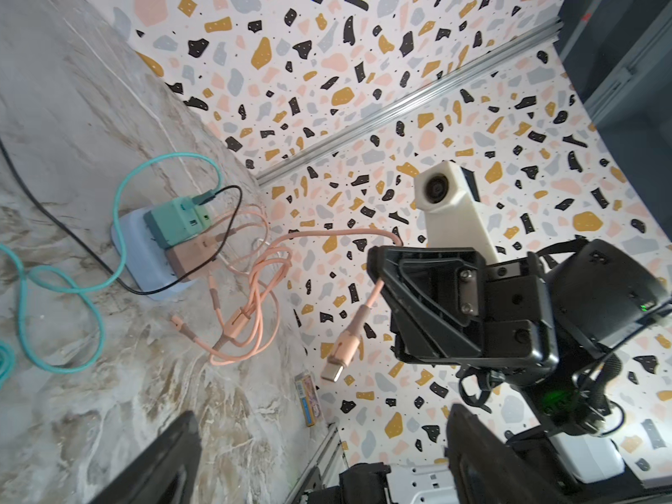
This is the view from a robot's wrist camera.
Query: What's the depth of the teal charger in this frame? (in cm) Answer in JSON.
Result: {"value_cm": 30.2}
